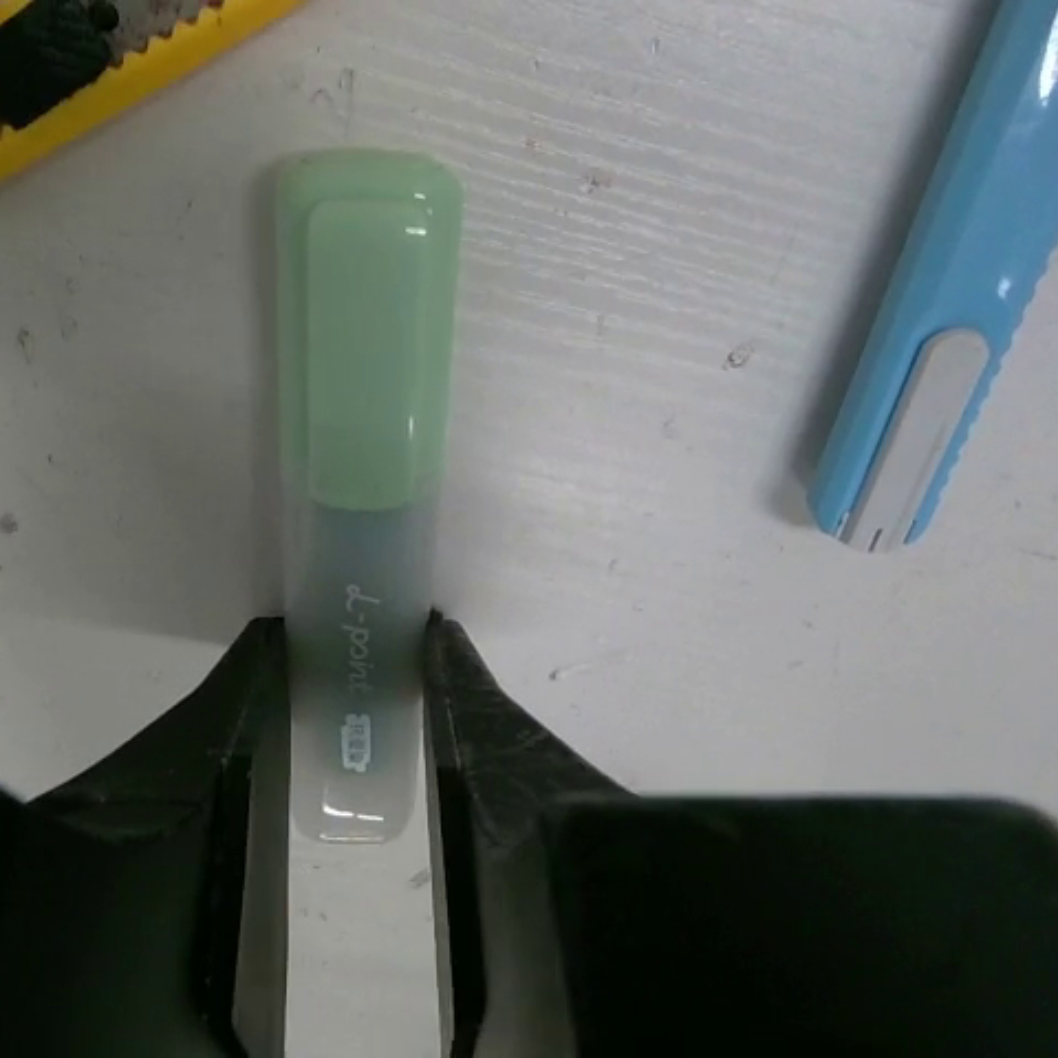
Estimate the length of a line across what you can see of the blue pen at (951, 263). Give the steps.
Physical size ≈ 1.8 cm
Edges: (905, 245), (1032, 296)
Apparent size = sqrt((1032 - 905)^2 + (296 - 245)^2) = 137 px
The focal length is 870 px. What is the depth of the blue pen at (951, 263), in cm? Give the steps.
Distance from the camera = focal length * physical size / apparent size = 870 * 1.8 / 137 = 11.4 cm
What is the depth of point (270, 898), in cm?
10.6
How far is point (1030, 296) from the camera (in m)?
0.116
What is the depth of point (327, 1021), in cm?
20.8
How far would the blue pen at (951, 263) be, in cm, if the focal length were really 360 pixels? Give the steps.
Distance from the camera = focal length * physical size / apparent size = 360 * 1.8 / 137 = 4.7 cm
